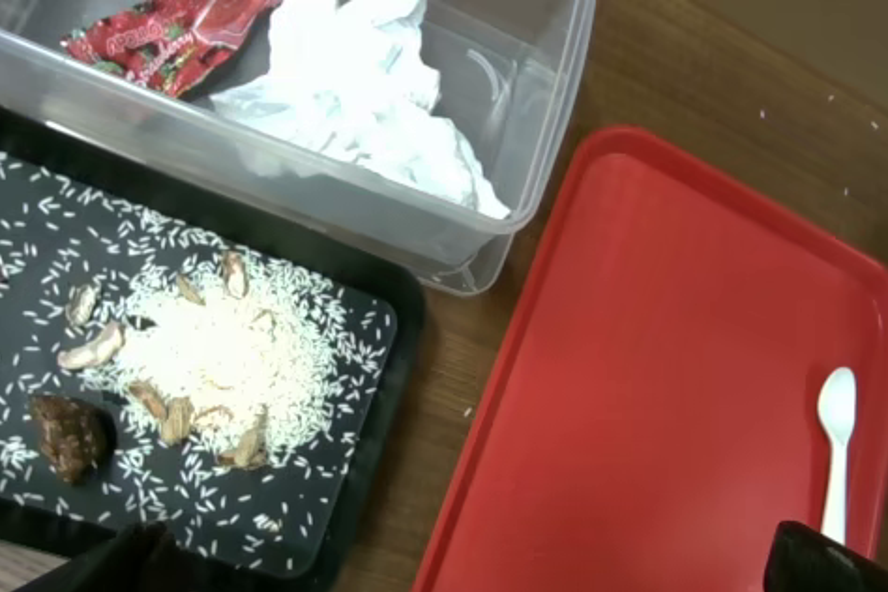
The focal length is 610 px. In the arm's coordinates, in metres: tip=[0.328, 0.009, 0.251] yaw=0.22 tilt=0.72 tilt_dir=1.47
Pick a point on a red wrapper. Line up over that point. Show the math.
Red wrapper: at (162, 44)
Going straight down, the gripper lands at: (351, 494)
Offset right in the picture: about -0.122 m
Offset up in the picture: about 0.254 m
Picture right, in the arm's axes = (cos(yaw), sin(yaw)) = (cos(0.22), sin(0.22)) = (0.976, 0.218)
Picture up, in the arm's axes = (-sin(yaw), cos(yaw)) = (-0.218, 0.976)
Move = offset right * picture right + offset up * picture up = -0.122 * (0.976, 0.218) + 0.254 * (-0.218, 0.976) = (-0.174, 0.221) m
New position = tip + move = (0.328, 0.009) + (-0.174, 0.221) = (0.154, 0.230) m
Length of the move = sqrt((-0.174)^2 + 0.221^2) = 0.281 m
Lined up already (within 0.02 m)? 0.281 >= 0.02, so no
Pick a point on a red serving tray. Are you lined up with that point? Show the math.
Red serving tray: at (645, 458)
Going straight down, the gripper lands at: (351, 494)
Offset right in the picture: about 0.188 m
Offset up in the picture: about 0.022 m
Picture right, in the arm's axes = (cos(yaw), sin(yaw)) = (cos(0.22), sin(0.22)) = (0.976, 0.218)
Picture up, in the arm's axes = (-sin(yaw), cos(yaw)) = (-0.218, 0.976)
Move = offset right * picture right + offset up * picture up = 0.188 * (0.976, 0.218) + 0.022 * (-0.218, 0.976) = (0.179, 0.062) m
New position = tip + move = (0.328, 0.009) + (0.179, 0.062) = (0.507, 0.071) m
Length of the move = sqrt(0.179^2 + 0.062^2) = 0.189 m
Lined up (within 0.02 m)? 0.189 >= 0.02, so no
